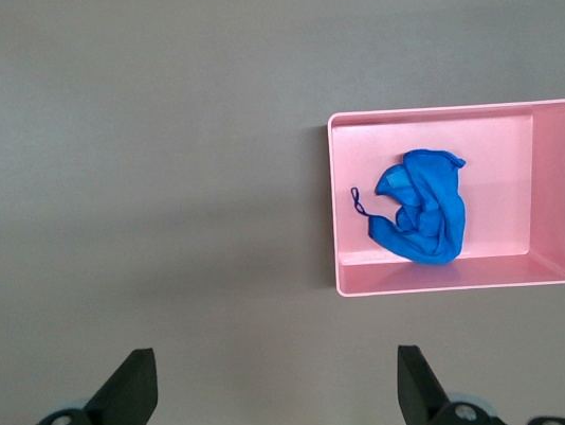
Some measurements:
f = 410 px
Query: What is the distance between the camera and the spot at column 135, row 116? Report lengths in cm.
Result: 62.4 cm
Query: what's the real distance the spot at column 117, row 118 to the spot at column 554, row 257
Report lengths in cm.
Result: 67.3 cm
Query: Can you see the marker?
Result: no
